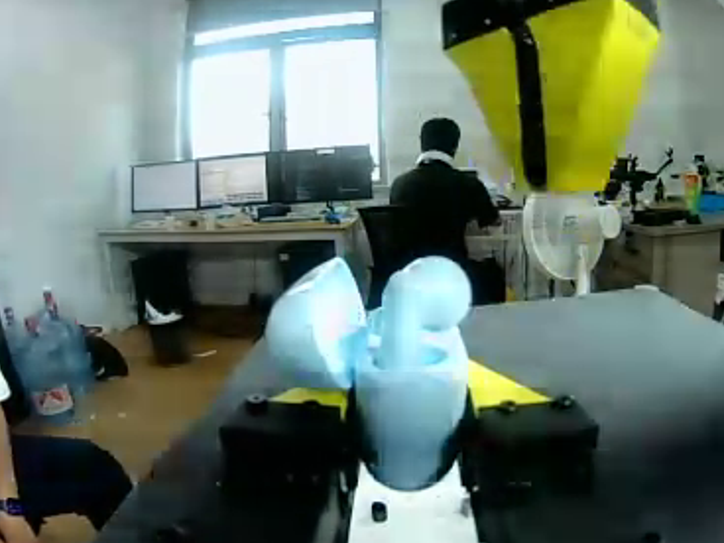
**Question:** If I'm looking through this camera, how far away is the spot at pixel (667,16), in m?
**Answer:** around 2.067 m

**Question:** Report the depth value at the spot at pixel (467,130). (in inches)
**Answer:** around 107.2 in

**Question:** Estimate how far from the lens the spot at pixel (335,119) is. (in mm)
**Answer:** around 2894 mm

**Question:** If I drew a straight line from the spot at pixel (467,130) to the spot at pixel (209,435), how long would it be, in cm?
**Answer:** around 276.6 cm

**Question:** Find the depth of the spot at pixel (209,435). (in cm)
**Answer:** around 36.6 cm

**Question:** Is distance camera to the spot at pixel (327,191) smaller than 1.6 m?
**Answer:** no

